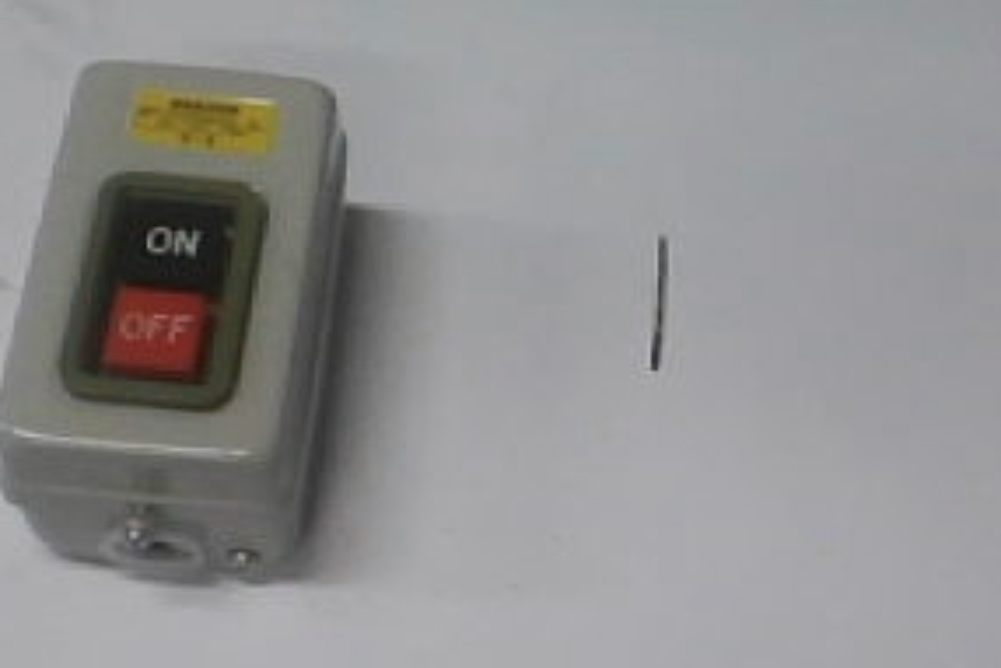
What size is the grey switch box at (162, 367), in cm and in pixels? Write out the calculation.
Real size ≈ 10.5 cm
Opposite edges: (137, 570), (200, 71)
Size in pixels = sqrt((200 - 137)^2 + (570 - 71)^2) = 503 px
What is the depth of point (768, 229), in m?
0.41
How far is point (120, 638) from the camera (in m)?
0.35
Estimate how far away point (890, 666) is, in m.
0.36
